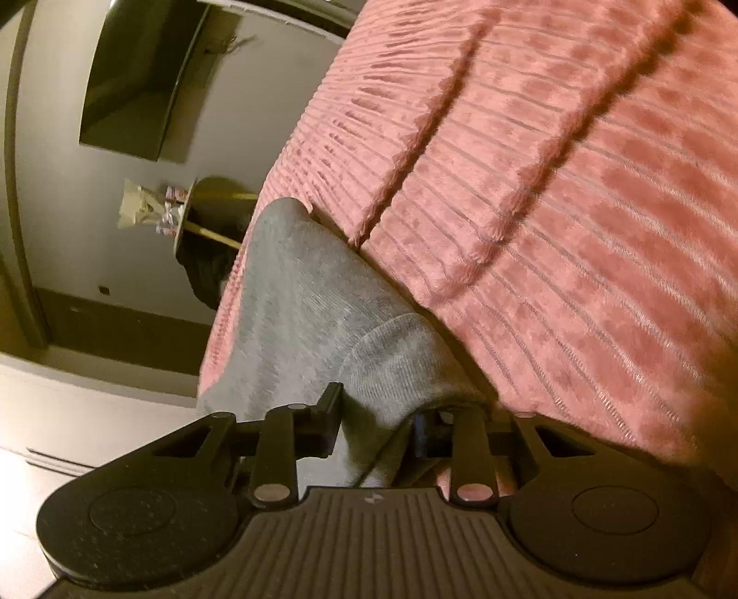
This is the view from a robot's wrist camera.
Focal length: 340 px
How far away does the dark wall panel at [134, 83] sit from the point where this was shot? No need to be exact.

That's 1120 millimetres.

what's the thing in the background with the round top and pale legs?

it looks like a small round table.

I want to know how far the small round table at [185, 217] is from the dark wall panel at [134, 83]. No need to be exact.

Estimated: 821 millimetres.

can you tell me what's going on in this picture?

a black gripper is up against a piece of grey clothing lying on a pink ribbed blanket, with a room seen sideways in the background.

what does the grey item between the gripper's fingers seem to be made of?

it seems to be a soft knitted fabric, maybe cotton.

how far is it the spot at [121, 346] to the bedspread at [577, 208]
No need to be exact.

Looks like 3137 millimetres.

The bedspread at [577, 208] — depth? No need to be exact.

Maybe 89 millimetres.

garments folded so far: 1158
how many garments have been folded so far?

1158 garments

